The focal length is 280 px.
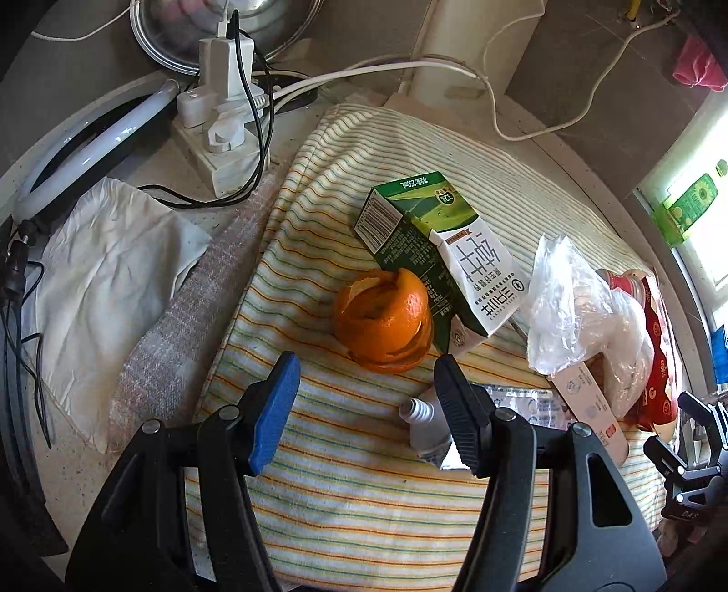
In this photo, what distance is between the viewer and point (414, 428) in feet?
0.452

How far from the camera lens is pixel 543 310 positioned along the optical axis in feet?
0.482

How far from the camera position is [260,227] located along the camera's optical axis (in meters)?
0.197

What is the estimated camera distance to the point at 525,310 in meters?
0.155

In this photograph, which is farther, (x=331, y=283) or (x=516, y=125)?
(x=516, y=125)

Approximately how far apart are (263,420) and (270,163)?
0.761ft

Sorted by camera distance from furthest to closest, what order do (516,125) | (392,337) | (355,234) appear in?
(516,125) > (355,234) > (392,337)

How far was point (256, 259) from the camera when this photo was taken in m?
0.182

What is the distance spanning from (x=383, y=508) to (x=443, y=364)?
98mm

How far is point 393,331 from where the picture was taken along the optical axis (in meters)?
0.133

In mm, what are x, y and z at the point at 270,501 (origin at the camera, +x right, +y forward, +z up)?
(-48, 107, -107)

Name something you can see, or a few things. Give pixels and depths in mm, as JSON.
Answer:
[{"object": "orange peel", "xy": [384, 320], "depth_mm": 131}, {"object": "striped cloth", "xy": [364, 500], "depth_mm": 122}, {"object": "milk carton", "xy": [437, 260], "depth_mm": 155}]

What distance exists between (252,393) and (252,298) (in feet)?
0.279

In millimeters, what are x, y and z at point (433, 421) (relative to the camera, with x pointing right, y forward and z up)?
(36, 133, -69)

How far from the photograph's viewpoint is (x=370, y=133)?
26.6 cm

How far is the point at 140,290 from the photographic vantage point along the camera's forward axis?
15.7cm

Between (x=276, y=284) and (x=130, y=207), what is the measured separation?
6.69 inches

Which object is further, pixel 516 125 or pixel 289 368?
pixel 516 125
